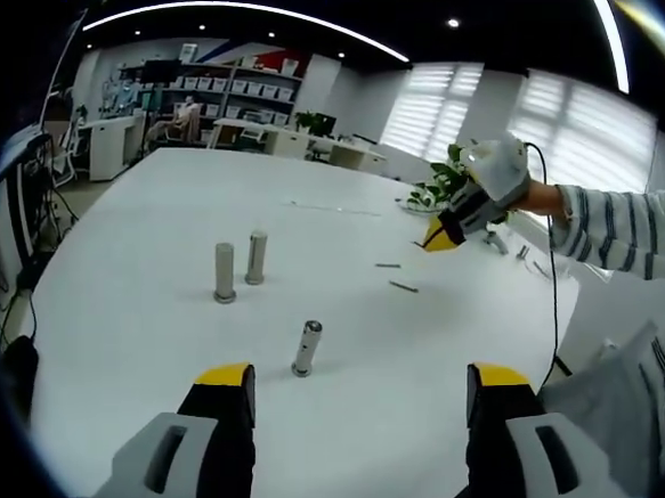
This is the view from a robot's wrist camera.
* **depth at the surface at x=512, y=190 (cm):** 21.0
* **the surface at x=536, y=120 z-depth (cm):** 156.9
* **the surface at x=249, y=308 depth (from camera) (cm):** 25.0
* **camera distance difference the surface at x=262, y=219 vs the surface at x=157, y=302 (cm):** 23.4
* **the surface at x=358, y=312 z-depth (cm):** 29.3
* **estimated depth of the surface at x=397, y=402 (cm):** 19.0
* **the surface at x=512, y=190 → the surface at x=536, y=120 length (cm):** 270.6
